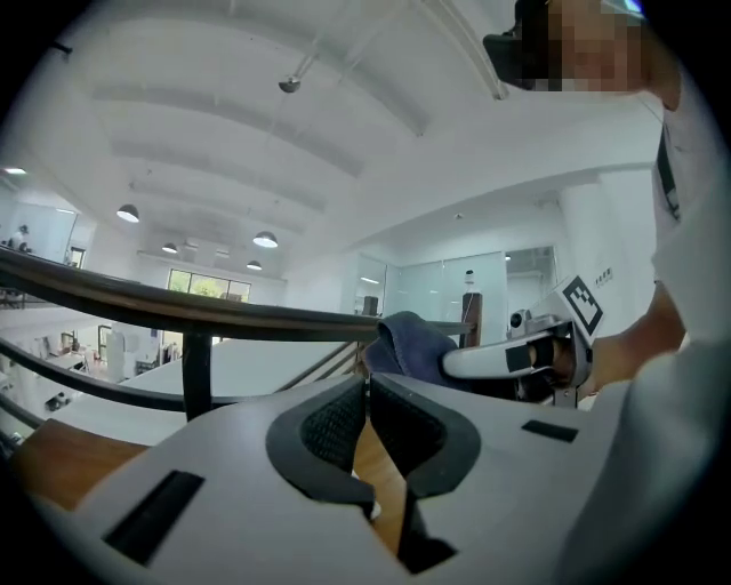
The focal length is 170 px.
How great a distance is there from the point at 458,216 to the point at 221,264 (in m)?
7.573

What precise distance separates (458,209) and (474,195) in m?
0.370

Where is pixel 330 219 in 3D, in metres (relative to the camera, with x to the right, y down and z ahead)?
(-1.051, -2.065, 4.648)

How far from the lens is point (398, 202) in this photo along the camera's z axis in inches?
114.06

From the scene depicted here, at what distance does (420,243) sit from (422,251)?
23.6 centimetres

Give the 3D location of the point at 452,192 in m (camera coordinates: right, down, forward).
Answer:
(1.217, -1.428, 2.121)

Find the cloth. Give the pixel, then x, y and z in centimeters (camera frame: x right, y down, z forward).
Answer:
(410, 342), at (3.9, 4.5, 15.1)

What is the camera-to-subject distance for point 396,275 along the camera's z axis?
5.459 meters

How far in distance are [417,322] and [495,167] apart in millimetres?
2780

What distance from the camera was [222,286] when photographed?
5147 mm

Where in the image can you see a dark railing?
(171, 305)

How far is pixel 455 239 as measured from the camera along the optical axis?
13.234 feet

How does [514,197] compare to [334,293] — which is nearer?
[514,197]

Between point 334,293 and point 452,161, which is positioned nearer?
point 452,161

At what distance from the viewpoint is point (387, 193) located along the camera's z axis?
3.121 meters

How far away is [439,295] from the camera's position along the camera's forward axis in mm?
4334

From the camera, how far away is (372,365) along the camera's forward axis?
15.3 centimetres

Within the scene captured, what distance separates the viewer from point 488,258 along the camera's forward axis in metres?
3.587

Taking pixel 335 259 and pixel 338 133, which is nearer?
pixel 338 133
